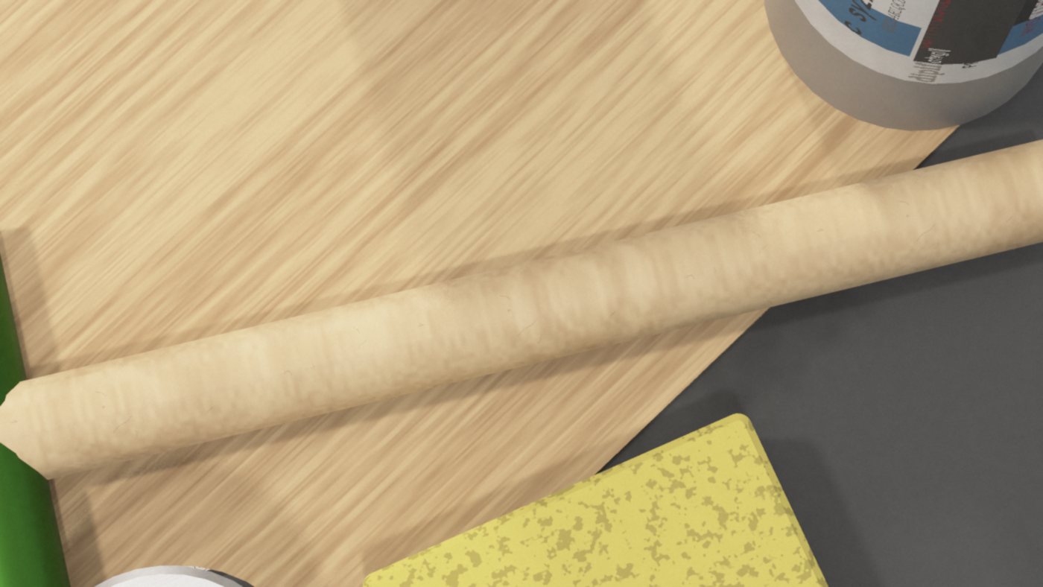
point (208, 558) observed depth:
713 mm.
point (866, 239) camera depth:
706 mm.
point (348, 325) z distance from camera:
701 mm.
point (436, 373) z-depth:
704 mm.
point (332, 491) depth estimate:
717 mm.
